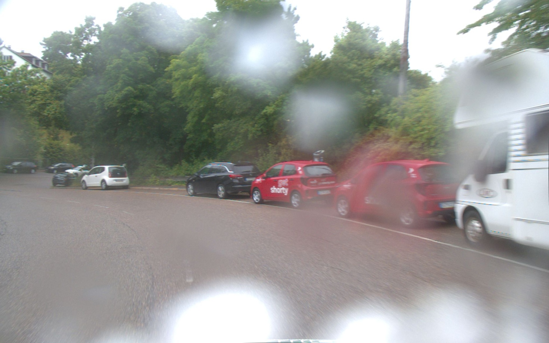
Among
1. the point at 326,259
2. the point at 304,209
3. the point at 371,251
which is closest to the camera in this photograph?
the point at 326,259

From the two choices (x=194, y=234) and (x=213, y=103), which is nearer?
(x=194, y=234)

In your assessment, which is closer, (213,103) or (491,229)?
(491,229)

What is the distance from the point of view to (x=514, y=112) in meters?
6.90

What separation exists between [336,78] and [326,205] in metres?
6.14

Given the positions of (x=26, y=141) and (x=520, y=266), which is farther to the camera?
(x=26, y=141)

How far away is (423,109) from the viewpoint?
15.6 metres

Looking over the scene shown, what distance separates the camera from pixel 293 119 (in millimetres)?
24054

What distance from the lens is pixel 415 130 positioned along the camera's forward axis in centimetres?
1509

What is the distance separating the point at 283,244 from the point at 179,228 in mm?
3526

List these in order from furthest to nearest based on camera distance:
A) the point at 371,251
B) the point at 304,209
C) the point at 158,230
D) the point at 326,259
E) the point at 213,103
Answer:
the point at 213,103 → the point at 304,209 → the point at 158,230 → the point at 371,251 → the point at 326,259

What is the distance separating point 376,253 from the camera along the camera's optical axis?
25.7ft

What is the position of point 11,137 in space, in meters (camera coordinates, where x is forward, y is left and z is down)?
(65.89, 38.11, -4.26)

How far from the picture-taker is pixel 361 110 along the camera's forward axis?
64.7ft

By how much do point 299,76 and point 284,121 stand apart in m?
2.43

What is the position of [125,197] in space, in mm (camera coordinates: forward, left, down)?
(21844, 7281, 1288)

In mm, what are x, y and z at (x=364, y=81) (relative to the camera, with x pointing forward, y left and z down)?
(19123, -3548, -3460)

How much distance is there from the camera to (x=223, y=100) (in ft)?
83.6

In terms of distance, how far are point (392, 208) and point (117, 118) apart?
3164cm

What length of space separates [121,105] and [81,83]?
12.2 ft

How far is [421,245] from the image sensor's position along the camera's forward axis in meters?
8.38

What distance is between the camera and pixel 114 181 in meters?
28.5

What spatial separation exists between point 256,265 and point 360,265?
161 cm
